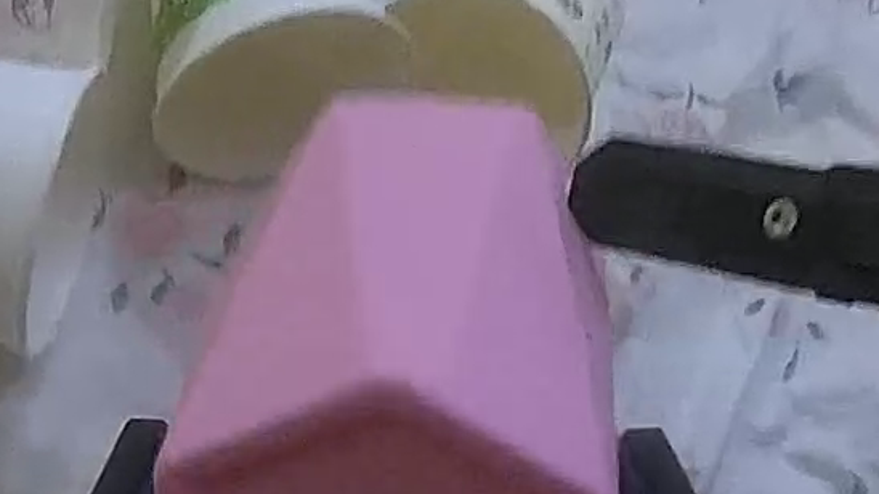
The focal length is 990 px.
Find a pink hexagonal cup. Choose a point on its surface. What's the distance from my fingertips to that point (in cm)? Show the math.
Where the fingertips would meet: pixel (389, 456), depth ≈ 13.1 cm
Pink hexagonal cup: pixel (388, 454), depth ≈ 9.5 cm
Forward = object depth - fingertip depth = 9.5 - 13.1 = -3.6 cm
Right of the fingertips ≈ 0.0 cm
Down from the fingertips ≈ -1.0 cm
Distance = sqrt(forward^2 + right^2 + down^2) = sqrt((-3.6)^2 + 0.0^2 + (-1.0)^2) = 3.7 cm
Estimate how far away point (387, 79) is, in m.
0.27
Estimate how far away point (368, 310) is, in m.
0.11
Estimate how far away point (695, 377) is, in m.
0.30
